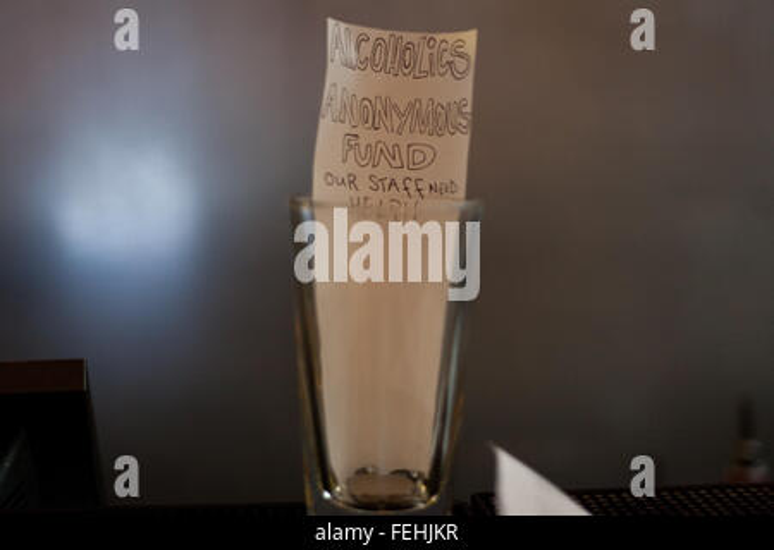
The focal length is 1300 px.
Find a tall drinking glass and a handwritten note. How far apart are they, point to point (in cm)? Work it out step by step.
Tall drinking glass: at (380, 349), depth ≈ 57.5 cm
Handwritten note: at (382, 181), depth ≈ 68.1 cm
Gap across the image ≈ 8.2 cm
Depth gap = 68.1 − 57.5 = 10.6 cm
Total distance = √(gap across the image² + depth gap²) = √(8.2² + 10.6²) = 13.4 cm
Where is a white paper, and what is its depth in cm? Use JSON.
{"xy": [394, 116], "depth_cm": 69.7}
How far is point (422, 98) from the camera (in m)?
0.70
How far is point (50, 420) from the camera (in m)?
0.80
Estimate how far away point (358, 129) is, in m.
0.69
